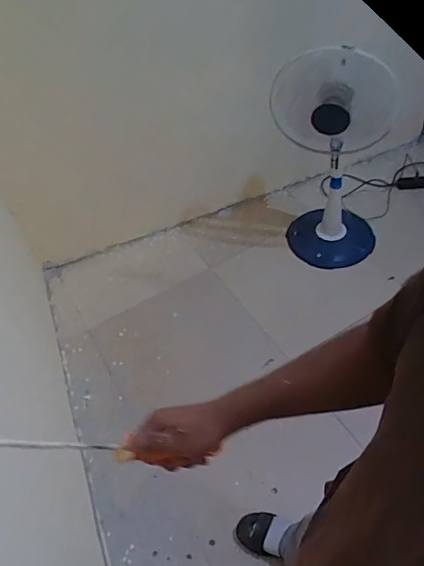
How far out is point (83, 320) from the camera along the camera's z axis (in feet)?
6.518

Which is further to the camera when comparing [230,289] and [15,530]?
[230,289]

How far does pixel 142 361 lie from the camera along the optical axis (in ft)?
6.192

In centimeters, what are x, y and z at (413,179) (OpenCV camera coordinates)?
(88.9, -45.8, 208.8)

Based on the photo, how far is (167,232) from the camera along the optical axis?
2244 millimetres

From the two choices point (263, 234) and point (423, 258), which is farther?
point (263, 234)

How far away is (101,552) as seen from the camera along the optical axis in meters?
1.412

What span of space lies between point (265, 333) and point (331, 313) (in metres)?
0.273

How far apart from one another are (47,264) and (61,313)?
9.79 inches

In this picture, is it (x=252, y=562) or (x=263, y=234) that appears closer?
(x=252, y=562)

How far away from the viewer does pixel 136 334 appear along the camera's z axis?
1.938 meters

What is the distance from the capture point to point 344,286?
1.891 metres

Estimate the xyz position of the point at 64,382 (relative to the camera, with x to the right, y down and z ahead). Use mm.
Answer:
(-561, 379, 1803)

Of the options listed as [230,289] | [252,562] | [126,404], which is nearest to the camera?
[252,562]

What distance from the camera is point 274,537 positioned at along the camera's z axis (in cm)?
136.1

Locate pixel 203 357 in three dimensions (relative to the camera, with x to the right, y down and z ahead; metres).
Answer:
(-0.036, 0.297, 1.883)

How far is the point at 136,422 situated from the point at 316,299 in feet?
2.782

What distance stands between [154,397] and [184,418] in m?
1.327

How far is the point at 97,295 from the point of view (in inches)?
81.69

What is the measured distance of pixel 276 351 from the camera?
74.23 inches

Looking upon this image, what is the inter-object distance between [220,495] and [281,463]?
214 millimetres

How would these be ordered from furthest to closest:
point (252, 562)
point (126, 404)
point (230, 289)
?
point (230, 289)
point (126, 404)
point (252, 562)

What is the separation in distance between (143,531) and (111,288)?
101.9cm
